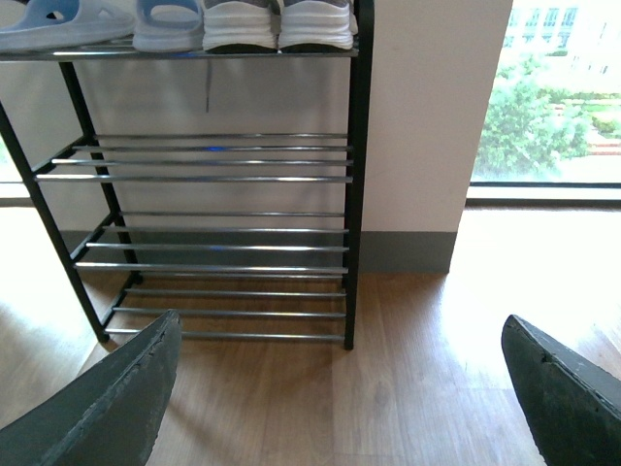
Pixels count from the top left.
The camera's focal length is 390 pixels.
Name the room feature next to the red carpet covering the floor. The floor is bare brown wood, not red carpet.
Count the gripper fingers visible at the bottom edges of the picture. There are two gripper fingers visible.
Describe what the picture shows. A metal rack with footwear on its top level stands against a pale wall near a bright window, with dark gripper fingers in the lower corners.
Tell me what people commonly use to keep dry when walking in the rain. People commonly use an umbrella to keep dry in the rain.
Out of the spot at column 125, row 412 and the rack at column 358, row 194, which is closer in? The spot at column 125, row 412
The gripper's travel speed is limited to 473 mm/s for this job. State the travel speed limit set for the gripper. The travel speed limit is 473 mm/s.
